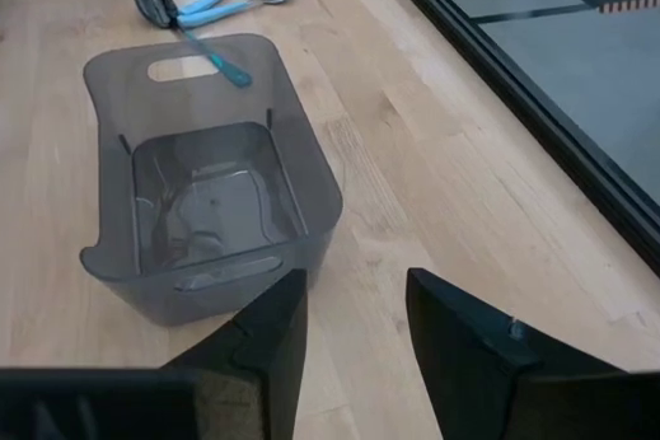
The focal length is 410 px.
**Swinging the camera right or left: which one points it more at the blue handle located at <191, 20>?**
left

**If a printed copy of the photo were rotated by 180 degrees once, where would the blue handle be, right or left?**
right

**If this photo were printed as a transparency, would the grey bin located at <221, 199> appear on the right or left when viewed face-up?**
left

